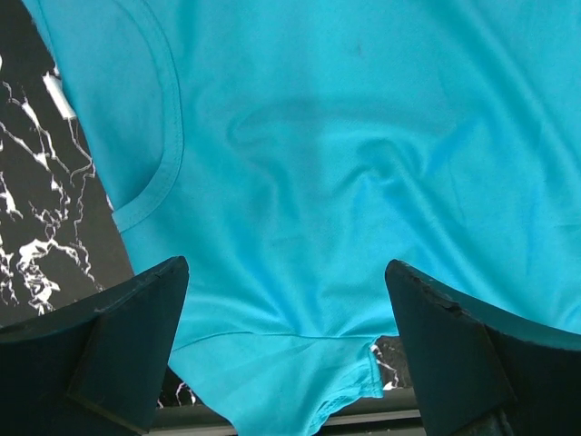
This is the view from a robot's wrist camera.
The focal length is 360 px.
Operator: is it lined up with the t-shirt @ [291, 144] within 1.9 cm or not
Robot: No.
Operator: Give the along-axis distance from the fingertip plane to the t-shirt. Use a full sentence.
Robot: In the gripper's forward direction, the gap from the tips to the t-shirt measures 12.1 cm.
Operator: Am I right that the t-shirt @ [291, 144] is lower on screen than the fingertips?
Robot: No.
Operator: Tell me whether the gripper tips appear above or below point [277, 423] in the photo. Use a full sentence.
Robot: In the photo, the gripper tips are above point [277, 423].
